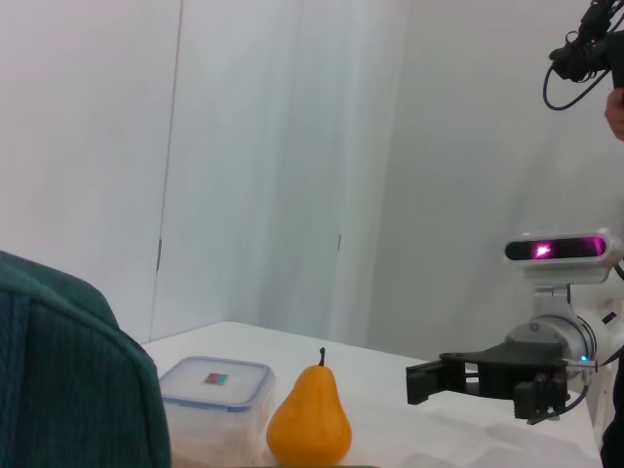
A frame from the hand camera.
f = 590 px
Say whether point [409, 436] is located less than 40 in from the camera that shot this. Yes
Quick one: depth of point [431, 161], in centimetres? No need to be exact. Approximately 165 cm
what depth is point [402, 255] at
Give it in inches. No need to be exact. Approximately 65 in
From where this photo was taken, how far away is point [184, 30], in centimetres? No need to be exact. Approximately 79 cm
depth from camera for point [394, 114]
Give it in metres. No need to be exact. Approximately 1.67 m
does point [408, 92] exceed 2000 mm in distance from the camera No
